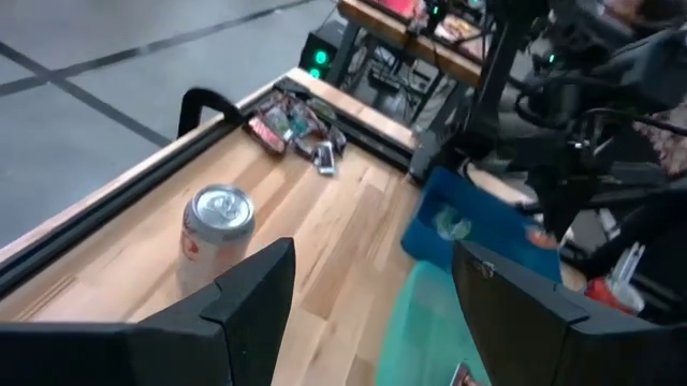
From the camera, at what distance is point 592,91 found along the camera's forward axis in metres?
0.388

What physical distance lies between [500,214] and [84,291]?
627mm

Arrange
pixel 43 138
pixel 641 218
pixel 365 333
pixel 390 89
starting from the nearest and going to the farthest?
pixel 365 333 → pixel 641 218 → pixel 43 138 → pixel 390 89

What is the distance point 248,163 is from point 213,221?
265 mm

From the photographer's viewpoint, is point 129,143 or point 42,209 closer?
point 42,209

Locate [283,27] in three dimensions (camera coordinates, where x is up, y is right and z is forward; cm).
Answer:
(166.1, -60.8, 340.3)

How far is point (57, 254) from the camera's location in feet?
1.143

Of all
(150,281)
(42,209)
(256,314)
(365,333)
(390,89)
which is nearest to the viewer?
(256,314)

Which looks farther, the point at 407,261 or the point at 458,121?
the point at 458,121

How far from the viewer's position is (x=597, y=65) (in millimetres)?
386

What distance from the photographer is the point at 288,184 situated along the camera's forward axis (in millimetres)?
554

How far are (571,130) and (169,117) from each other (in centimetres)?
194.9

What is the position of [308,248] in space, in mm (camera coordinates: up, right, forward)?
(-72, -52, 484)

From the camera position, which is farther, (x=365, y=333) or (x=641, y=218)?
(x=641, y=218)

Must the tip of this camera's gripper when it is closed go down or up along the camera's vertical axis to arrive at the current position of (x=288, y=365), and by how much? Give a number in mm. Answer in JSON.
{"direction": "down", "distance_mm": 159}

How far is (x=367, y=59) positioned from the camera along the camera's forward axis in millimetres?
2717

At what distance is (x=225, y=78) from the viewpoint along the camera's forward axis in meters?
2.368

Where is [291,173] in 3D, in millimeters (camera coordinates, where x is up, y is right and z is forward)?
(38, -90, 578)

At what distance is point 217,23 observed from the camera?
2907 mm

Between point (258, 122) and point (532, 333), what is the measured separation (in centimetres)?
58.3

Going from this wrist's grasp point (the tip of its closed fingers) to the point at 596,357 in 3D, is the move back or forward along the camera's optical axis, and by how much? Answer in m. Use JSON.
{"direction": "back", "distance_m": 0.055}

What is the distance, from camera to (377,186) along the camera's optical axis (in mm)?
648

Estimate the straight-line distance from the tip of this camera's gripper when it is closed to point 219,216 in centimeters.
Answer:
23.5

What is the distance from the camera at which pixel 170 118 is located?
1874mm

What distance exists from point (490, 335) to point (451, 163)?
2.015 feet

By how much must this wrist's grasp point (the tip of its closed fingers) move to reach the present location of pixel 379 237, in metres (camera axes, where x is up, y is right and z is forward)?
(-0.046, 0.043, 0.442)

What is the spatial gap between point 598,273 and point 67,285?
86.3 cm
